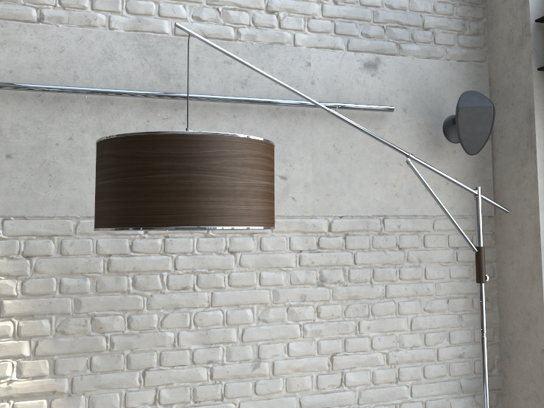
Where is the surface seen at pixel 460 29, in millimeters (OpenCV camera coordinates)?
(963, -893, 3244)

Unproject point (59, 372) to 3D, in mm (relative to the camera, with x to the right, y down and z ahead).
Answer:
(-826, 652, 2644)

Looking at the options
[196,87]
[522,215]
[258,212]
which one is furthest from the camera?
[522,215]

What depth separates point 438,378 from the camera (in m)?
3.12

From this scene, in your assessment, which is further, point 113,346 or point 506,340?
point 506,340

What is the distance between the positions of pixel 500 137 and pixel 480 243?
27.2 inches

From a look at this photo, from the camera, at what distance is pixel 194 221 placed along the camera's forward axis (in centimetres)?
182

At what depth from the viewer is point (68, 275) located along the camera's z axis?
2.68 metres

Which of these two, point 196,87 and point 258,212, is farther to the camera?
point 196,87

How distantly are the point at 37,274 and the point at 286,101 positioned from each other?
4.11 ft

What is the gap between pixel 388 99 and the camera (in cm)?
311

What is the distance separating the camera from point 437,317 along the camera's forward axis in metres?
3.13

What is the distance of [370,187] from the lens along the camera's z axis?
3.06m

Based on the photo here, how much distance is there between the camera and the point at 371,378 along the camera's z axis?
3021mm

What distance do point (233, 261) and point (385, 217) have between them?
758mm

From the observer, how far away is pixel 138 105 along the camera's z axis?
9.09ft

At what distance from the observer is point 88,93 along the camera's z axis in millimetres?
2669

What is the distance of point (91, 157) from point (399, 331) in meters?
1.60

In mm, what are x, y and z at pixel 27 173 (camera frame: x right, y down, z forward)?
(-964, -122, 2639)

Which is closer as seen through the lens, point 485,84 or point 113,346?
point 113,346

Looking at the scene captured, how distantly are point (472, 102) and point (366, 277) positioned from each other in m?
0.94

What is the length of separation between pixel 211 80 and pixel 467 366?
1825 millimetres

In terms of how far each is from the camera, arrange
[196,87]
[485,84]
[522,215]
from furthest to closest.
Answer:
[485,84] → [522,215] → [196,87]
